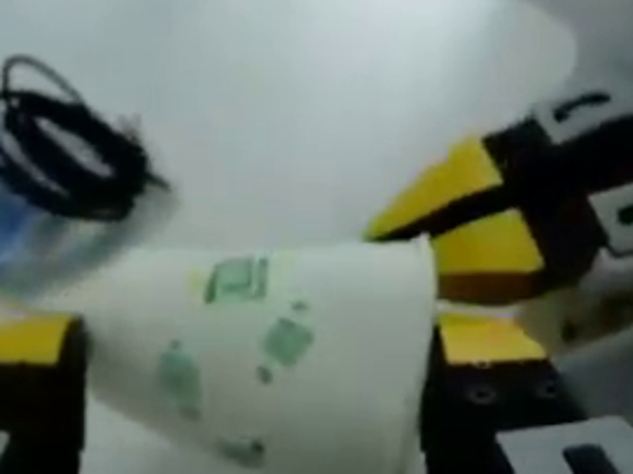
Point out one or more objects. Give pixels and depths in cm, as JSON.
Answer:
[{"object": "paper roll", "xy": [260, 363], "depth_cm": 11.0}, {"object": "worktop", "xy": [251, 10], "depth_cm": 53.6}]

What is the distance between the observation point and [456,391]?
9.2 centimetres

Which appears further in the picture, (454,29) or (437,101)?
(454,29)

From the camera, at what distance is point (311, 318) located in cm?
11.3

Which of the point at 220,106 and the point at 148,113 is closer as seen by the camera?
the point at 148,113

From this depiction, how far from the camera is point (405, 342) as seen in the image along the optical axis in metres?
0.108

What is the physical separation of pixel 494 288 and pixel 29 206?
0.661 ft

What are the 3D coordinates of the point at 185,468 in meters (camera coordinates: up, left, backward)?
(-0.105, 0.052, -0.197)

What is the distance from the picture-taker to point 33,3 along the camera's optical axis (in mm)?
373

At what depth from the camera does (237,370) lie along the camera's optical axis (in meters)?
0.111

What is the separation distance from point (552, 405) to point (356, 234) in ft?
0.877

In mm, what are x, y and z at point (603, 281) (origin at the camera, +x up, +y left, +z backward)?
(-18, -85, -130)

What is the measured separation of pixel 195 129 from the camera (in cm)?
35.2

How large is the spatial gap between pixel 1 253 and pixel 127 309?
0.126 m

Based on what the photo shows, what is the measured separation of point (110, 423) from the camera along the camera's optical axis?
0.195 metres

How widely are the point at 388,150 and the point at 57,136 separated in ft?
0.911

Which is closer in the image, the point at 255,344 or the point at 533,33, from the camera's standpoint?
the point at 255,344

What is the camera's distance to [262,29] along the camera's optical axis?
513 mm
